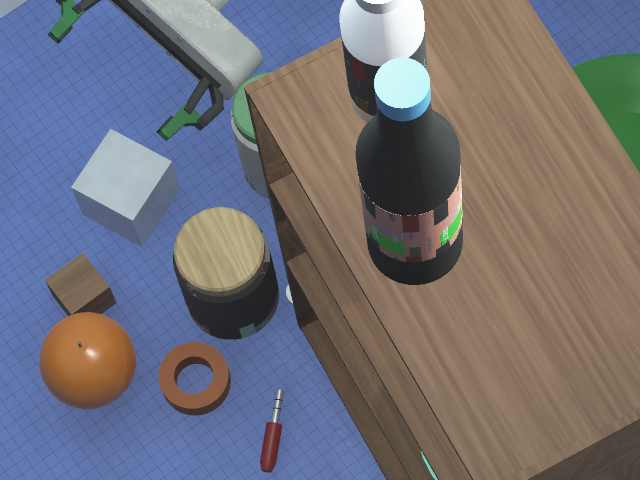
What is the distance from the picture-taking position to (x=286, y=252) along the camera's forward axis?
1.813 meters

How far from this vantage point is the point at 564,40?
6.748 feet

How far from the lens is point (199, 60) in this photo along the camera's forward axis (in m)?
1.961

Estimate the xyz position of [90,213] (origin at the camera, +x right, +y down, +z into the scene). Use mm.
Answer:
(-192, -22, 2009)

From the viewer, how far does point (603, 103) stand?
2.024 metres

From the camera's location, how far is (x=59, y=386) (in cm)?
191.3

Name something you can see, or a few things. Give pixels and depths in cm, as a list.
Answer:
- block [80, 288]: 196.1 cm
- jar [226, 273]: 187.7 cm

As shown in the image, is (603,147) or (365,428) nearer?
(603,147)

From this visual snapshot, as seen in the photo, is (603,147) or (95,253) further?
(95,253)

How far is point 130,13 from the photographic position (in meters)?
1.962

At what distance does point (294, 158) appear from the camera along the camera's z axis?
1.529 metres

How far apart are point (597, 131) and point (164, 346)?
57.1cm

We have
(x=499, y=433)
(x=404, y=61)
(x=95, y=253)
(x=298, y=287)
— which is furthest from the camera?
(x=95, y=253)

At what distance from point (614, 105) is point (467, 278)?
1.876 feet

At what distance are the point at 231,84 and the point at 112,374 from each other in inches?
10.07

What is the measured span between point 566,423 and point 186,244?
51.5 cm

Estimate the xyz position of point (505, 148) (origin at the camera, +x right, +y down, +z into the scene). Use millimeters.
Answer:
(118, -58, 1522)

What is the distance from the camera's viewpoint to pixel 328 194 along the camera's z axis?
151.9cm
